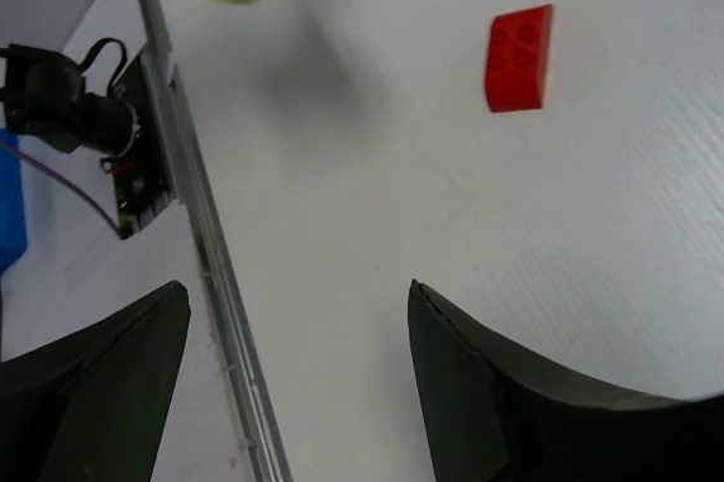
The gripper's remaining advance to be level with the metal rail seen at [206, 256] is 0.209 metres.
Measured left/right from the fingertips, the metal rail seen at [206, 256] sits 0.105 metres left.
